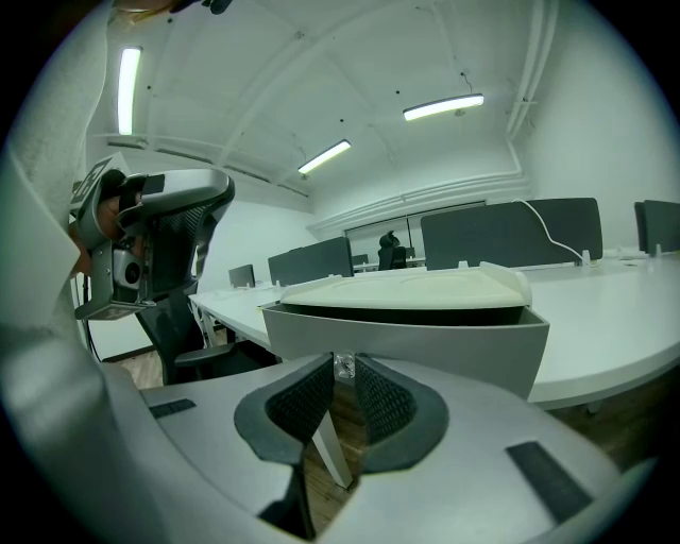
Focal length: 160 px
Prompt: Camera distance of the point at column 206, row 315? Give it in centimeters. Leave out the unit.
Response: 99.5

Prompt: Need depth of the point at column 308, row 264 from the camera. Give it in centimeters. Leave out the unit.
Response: 101.0

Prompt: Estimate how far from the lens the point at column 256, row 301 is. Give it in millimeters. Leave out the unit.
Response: 634

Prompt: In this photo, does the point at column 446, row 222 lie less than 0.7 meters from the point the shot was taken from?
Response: yes

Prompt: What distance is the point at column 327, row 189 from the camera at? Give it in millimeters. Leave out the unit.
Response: 4282

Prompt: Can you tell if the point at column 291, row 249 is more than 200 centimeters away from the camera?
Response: yes

